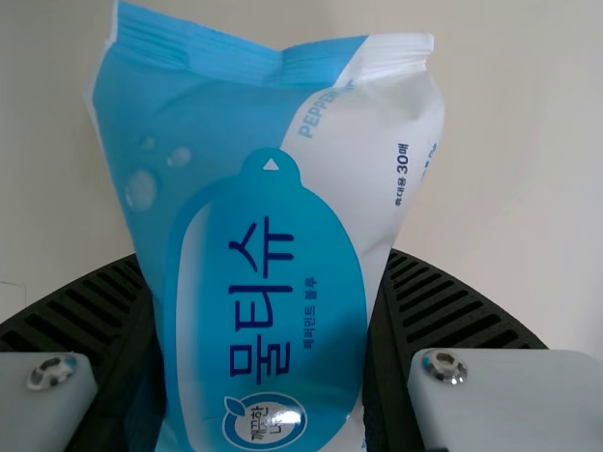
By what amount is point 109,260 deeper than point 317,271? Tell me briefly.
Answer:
Around 3.0 inches deeper.
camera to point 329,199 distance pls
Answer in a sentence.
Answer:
Point 329,199 sits about 3.2 inches away.
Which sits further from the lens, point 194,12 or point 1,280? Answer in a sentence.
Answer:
The farther one is point 1,280.
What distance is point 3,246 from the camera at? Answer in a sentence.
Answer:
It's 6.3 inches away.
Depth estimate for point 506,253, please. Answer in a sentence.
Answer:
I'd say 6.1 inches.
